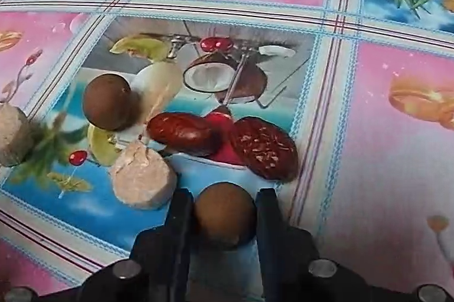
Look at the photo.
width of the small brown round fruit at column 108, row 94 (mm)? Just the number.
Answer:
24
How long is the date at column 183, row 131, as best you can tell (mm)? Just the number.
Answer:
31
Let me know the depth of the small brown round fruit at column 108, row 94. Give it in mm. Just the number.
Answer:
152
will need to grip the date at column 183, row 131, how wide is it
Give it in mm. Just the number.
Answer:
16
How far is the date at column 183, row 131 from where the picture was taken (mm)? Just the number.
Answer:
143
